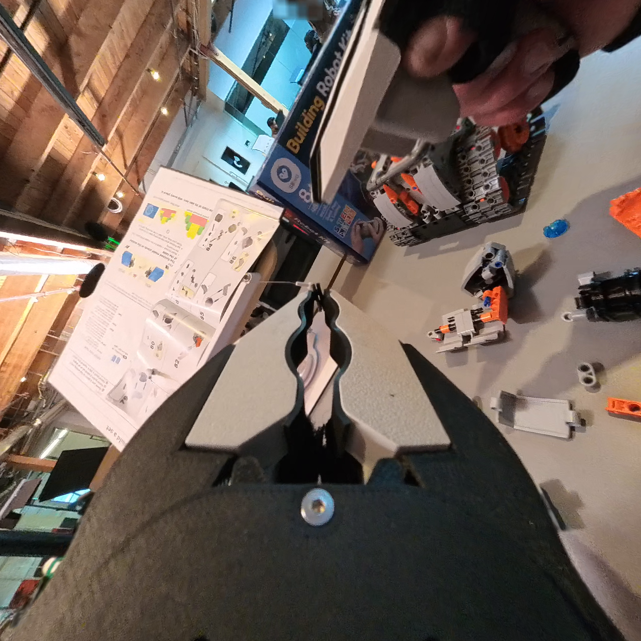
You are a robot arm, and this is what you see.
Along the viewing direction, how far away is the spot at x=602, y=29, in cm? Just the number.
13.4
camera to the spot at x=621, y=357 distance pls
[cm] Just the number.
16.7
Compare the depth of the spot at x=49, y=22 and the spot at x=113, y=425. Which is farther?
spot at x=49, y=22
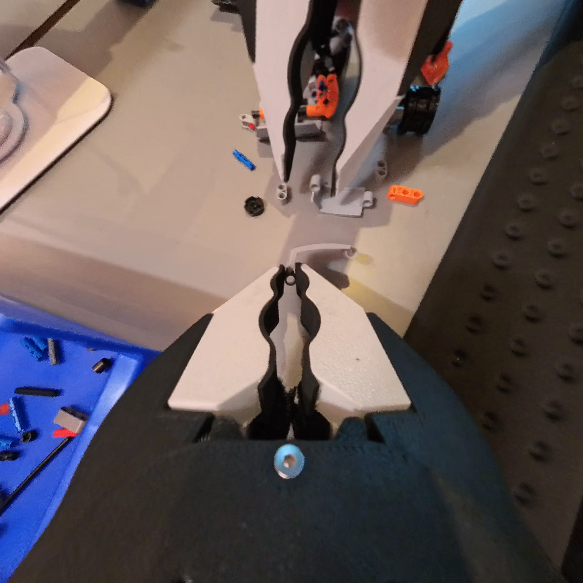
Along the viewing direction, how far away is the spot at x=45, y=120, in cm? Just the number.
24.5
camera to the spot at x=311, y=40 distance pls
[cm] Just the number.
14.0
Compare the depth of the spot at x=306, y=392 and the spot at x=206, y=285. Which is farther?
spot at x=206, y=285
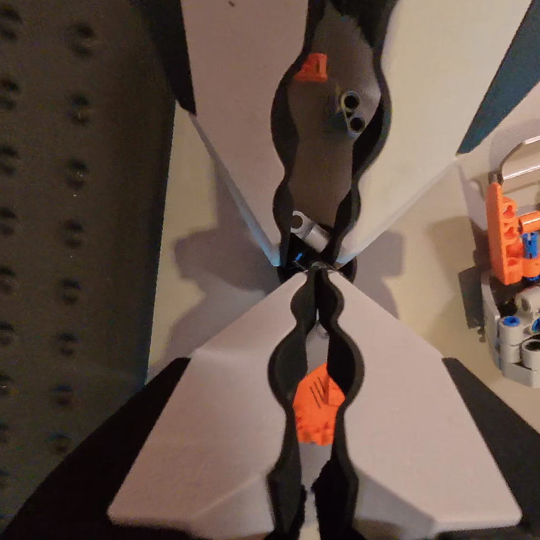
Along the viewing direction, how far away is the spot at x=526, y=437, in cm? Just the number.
7.0
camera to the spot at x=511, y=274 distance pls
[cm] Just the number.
15.1
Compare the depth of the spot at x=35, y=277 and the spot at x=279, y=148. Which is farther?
spot at x=35, y=277
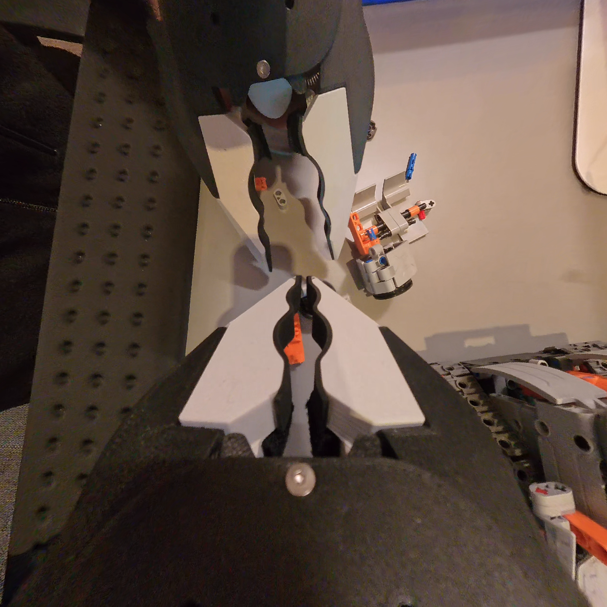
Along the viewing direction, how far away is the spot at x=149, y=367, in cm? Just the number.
18.0
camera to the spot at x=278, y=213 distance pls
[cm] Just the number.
21.8
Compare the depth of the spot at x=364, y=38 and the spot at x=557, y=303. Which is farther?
spot at x=557, y=303
